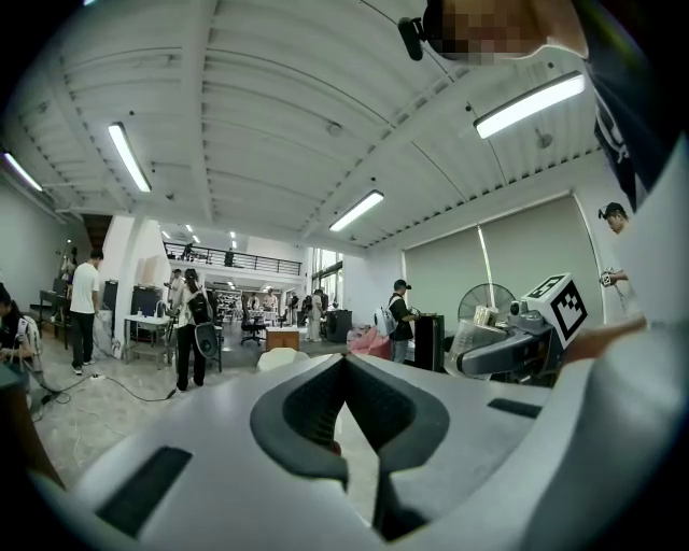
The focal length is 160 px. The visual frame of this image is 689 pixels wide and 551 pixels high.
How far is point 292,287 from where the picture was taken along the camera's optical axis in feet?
17.242

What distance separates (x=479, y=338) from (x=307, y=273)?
5447mm

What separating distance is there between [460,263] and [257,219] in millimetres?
4172

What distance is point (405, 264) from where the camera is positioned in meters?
3.811

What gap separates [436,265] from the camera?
125.41 inches

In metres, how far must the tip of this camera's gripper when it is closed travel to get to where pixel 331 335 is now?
4.649

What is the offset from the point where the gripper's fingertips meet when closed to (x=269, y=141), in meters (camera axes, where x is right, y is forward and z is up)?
(-0.844, 1.318, 1.554)

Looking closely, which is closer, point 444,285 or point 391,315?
point 391,315

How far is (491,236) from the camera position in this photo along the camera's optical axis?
2.272 metres

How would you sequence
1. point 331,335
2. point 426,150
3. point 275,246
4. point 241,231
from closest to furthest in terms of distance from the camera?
point 426,150
point 241,231
point 331,335
point 275,246

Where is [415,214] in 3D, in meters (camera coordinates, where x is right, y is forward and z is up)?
(1.397, 2.940, 1.180)

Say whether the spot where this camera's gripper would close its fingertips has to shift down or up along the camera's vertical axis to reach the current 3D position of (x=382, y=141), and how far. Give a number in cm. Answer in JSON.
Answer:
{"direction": "up", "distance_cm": 152.3}

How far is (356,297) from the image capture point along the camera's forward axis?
4.868 metres

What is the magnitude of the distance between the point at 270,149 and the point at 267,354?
3.027 m

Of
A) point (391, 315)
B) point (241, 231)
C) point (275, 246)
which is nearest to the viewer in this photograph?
point (391, 315)

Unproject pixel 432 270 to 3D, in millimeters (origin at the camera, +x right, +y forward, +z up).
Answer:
(1908, 3258, 82)

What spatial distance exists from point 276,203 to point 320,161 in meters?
1.229

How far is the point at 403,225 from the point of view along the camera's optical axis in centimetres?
338.4

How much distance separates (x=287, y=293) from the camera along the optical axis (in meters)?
5.167

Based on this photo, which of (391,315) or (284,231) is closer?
(391,315)

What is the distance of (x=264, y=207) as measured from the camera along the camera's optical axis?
2.612 meters

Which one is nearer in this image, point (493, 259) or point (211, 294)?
point (493, 259)

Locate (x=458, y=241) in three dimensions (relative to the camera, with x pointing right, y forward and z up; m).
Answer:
(2.274, 2.818, 0.657)

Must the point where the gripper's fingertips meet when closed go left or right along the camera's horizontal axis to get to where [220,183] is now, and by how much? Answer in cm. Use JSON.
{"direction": "left", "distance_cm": 190.3}

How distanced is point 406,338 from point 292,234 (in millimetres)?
3132

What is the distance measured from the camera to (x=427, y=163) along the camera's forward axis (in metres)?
1.712

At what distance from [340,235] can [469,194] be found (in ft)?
9.337
